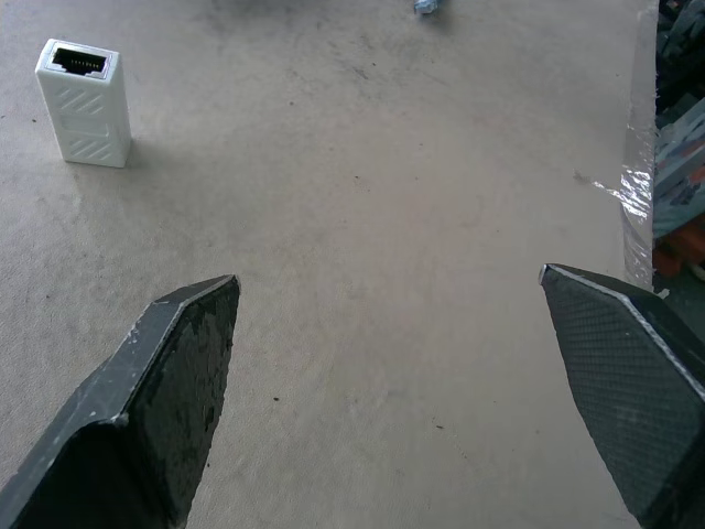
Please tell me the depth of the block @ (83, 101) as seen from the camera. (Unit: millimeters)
139
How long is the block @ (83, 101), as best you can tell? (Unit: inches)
1.6
